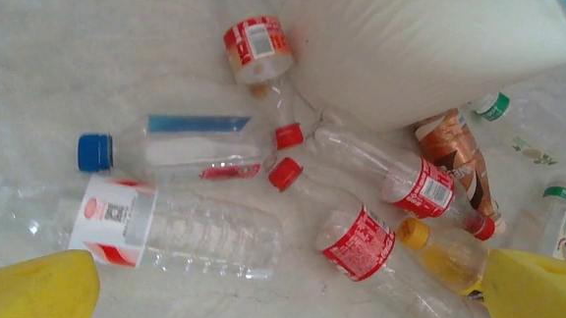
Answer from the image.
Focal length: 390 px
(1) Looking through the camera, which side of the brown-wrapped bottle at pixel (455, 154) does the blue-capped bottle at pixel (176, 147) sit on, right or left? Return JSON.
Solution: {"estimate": "left"}
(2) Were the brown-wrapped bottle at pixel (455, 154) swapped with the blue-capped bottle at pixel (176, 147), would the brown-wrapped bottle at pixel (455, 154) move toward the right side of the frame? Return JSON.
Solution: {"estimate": "no"}
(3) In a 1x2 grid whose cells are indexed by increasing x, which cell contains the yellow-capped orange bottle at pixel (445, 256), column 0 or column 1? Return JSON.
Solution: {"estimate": "column 1"}
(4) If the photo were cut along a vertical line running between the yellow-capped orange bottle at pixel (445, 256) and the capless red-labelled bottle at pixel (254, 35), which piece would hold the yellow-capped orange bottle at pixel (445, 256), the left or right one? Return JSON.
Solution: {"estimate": "right"}
